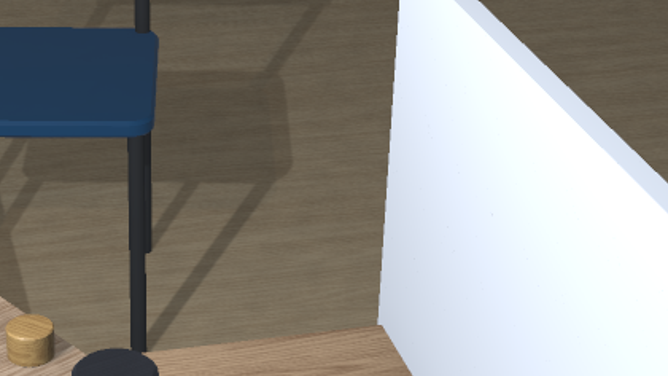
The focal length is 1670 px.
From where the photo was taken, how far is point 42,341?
5.188ft

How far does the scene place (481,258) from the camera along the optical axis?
141.0cm

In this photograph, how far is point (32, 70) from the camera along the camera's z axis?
286.4cm

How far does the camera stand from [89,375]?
1387 mm

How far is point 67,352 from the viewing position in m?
1.616

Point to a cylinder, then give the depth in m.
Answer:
[31, 340], 1.575 m

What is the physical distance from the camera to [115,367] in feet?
4.593
